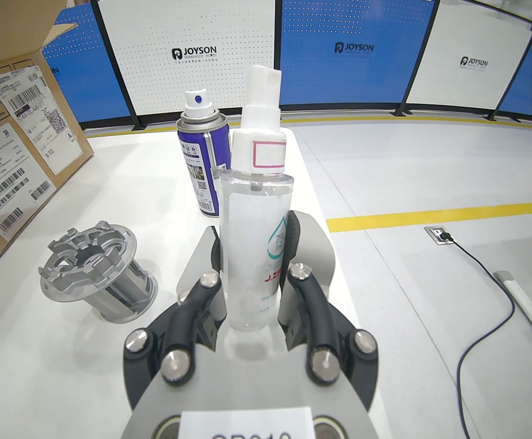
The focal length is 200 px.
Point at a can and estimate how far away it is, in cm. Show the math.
Position in the image: (203, 166)
Opposite edges: (198, 90), (213, 216)
Apparent span = sqrt((213 - 198)**2 + (216 - 90)**2) = 127 px
Actual span ~ 11.6 cm
Depth = focal length * actual span / apparent span = 200 * 11.6 / 127 = 18.3 cm
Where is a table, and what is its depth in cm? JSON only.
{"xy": [124, 178], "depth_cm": 26.8}
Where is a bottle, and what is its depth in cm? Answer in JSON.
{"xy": [255, 191], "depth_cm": 8.6}
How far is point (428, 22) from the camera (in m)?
1.659
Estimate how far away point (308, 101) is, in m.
2.183
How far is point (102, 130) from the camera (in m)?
2.067
